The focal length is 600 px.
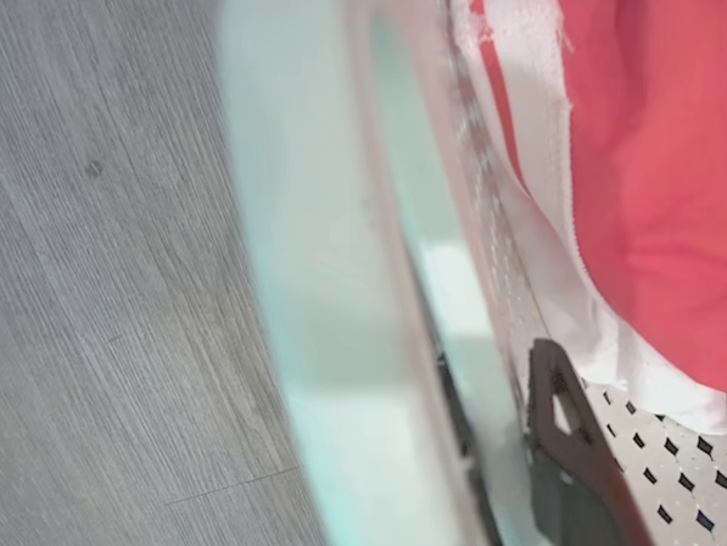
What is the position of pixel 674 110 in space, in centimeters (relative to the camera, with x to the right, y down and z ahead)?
(6.4, -3.5, 11.5)

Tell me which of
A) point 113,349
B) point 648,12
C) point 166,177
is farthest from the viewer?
point 113,349

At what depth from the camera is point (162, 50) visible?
390 millimetres

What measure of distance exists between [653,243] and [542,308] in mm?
33

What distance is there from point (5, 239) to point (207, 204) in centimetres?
13.0

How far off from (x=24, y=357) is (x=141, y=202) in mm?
137

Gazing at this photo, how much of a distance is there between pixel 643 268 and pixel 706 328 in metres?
0.029

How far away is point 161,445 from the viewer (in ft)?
1.502

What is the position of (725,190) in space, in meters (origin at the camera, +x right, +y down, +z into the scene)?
(0.081, -0.019, 0.121)

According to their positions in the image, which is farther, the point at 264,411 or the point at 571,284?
the point at 264,411

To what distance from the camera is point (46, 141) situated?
0.416 meters

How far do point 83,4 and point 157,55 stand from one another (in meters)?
0.049

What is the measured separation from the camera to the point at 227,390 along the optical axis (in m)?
0.439

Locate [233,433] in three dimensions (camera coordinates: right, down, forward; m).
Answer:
(-0.087, 0.112, 0.447)

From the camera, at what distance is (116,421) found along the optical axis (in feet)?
1.503

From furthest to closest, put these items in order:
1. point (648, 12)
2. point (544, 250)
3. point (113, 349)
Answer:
point (113, 349)
point (544, 250)
point (648, 12)

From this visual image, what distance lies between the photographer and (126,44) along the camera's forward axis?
1.289 ft

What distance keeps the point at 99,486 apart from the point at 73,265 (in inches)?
6.38

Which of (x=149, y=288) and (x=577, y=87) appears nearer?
(x=577, y=87)

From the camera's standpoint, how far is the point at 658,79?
0.114 meters

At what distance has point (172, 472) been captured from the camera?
46.3cm

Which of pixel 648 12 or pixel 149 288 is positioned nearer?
pixel 648 12

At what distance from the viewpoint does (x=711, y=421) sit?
0.529 ft
